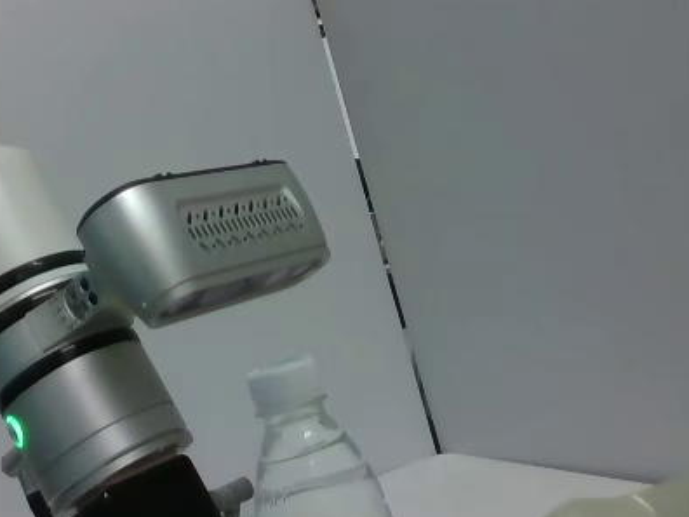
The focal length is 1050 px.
- Estimate depth: the point at [385, 40]. Measure in cm. Round it.
- approximately 88 cm
- I'm wondering how far the point at [529, 375] is from the point at [61, 342]. Measure in cm. Round it.
- approximately 52 cm
- Could you estimate how far the point at [340, 373] is from the camera in cm? Round it.
- approximately 95 cm
- In this picture, how far from the camera is the point at [124, 349] in cm? Round it.
- approximately 39 cm
- Tell me how far into the scene the point at [615, 317] sits, measured from the camera. Measure in cm. Round it.
- approximately 74 cm
- Tell me how far into the scene the point at [529, 375] sits, measured from the camera. Measure in cm. Round it.
- approximately 83 cm
